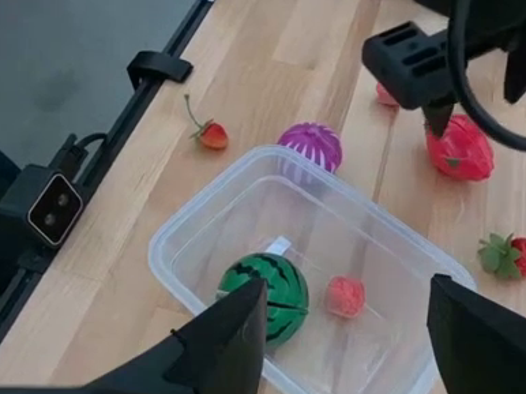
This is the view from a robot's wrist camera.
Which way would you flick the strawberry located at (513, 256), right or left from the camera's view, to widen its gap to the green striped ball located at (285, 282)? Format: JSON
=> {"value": "right"}
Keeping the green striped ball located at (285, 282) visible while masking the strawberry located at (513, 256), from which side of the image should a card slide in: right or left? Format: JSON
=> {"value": "right"}
